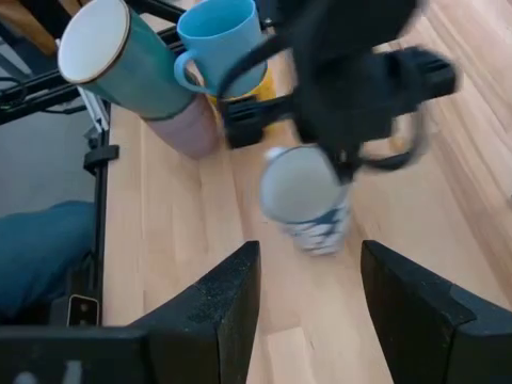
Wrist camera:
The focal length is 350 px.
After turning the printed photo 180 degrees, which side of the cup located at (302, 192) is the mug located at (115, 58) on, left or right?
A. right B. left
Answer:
A. right
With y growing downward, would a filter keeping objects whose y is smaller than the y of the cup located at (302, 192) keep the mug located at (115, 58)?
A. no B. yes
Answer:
B. yes
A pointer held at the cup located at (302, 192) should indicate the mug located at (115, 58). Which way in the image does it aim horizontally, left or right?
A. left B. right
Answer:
A. left
